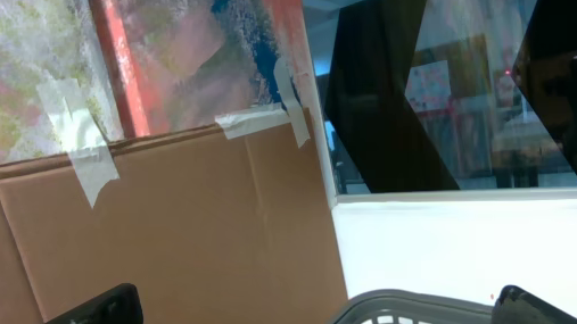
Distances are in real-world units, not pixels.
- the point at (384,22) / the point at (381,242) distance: 0.490 m
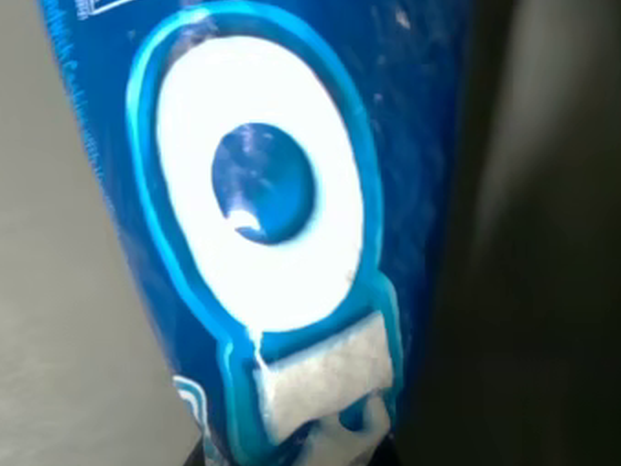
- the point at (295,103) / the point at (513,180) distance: 0.055 m
